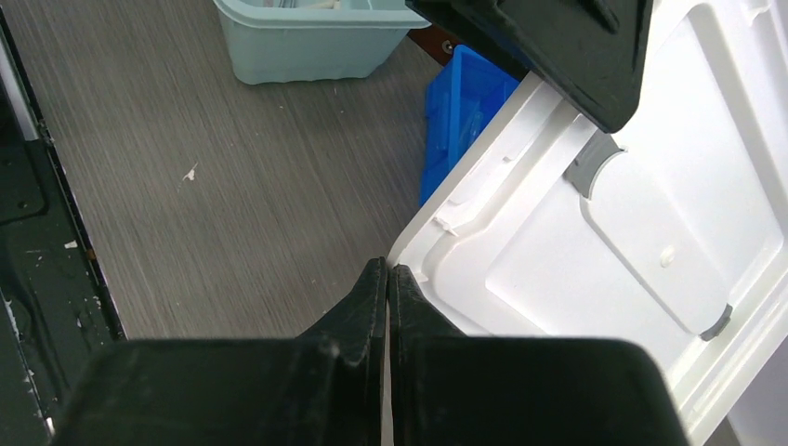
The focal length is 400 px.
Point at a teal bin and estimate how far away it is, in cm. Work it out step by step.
Pixel: (313, 39)
Edge pixels: (226, 42), (399, 42)
Apparent size = 399 - 226 = 173 px
True size ≈ 17.4 cm
Depth = focal length * true size / apparent size = 400 * 17.4 / 173 = 40.2 cm
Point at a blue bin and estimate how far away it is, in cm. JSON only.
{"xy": [482, 97], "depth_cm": 56.6}
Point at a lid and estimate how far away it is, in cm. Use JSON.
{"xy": [586, 234], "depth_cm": 18.7}
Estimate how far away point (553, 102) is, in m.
0.152
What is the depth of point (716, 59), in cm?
17.8
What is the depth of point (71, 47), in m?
0.393
